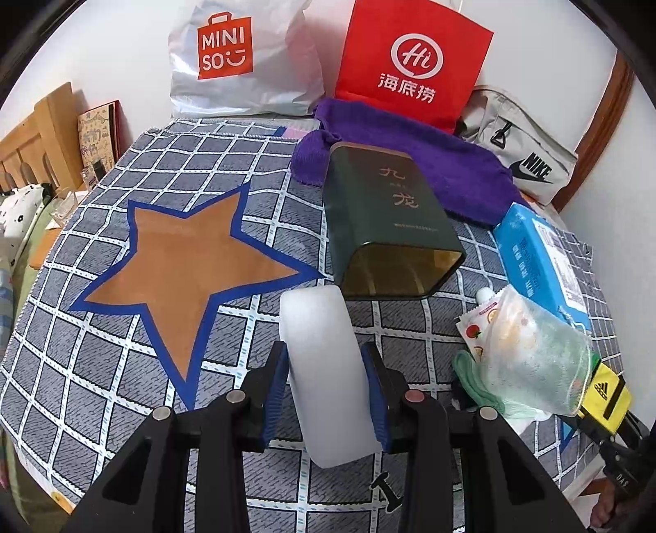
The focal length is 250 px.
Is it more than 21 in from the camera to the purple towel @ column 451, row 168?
No
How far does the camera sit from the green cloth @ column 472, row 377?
The depth is 0.141 m.
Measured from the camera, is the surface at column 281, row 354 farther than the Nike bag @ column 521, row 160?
No
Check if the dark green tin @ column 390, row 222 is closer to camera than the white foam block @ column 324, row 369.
No
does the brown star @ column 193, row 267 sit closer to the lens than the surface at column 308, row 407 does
No
